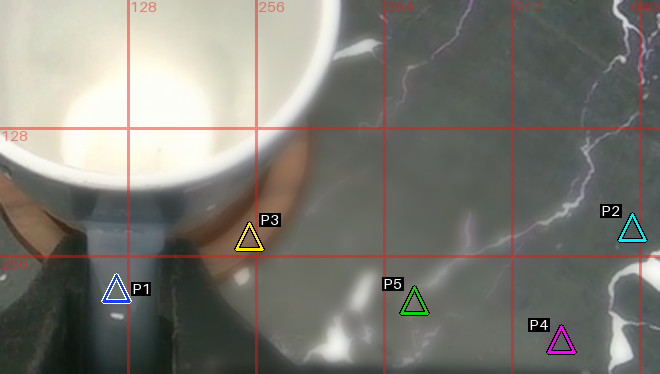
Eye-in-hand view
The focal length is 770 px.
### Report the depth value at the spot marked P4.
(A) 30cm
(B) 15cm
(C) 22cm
(C) 22cm

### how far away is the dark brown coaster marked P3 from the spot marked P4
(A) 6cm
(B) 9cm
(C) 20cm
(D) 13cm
(B) 9cm

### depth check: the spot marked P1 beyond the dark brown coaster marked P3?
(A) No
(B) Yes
(A) No

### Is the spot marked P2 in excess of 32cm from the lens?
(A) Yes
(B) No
(B) No

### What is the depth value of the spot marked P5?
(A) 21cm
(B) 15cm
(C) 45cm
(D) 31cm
(A) 21cm

